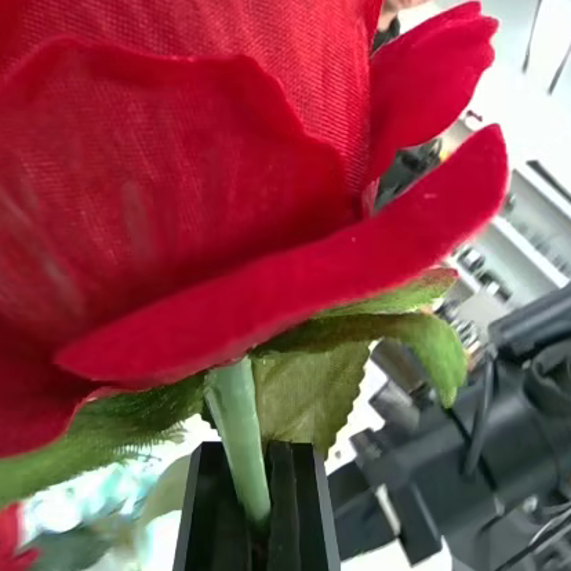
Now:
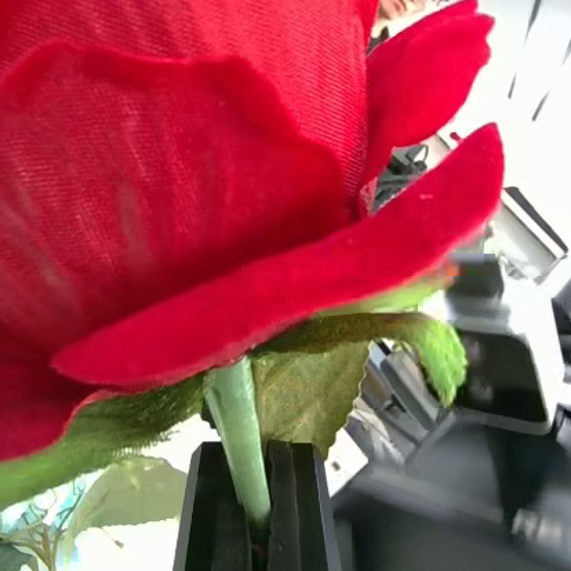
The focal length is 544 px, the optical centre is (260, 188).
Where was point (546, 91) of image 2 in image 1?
[561, 62]
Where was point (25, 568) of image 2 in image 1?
[108, 553]
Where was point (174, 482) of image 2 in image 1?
hidden
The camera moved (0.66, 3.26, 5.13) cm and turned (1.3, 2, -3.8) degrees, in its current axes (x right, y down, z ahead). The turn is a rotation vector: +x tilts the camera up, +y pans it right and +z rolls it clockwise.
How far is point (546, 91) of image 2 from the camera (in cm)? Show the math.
Match in image 1: (561, 62)
Lens distortion: small
Corrected for the turn = (561, 62) rotated by (-1.3, -2, 3.8) degrees = (542, 96)
Disparity in y = 96 - 91 = 5 px, too small to triangulate
Depth by eye ~ 436.7 cm
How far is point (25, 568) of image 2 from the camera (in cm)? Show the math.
Match in image 1: (108, 553)
Lens distortion: too large to triangulate
Depth by eye ~ 39.8 cm
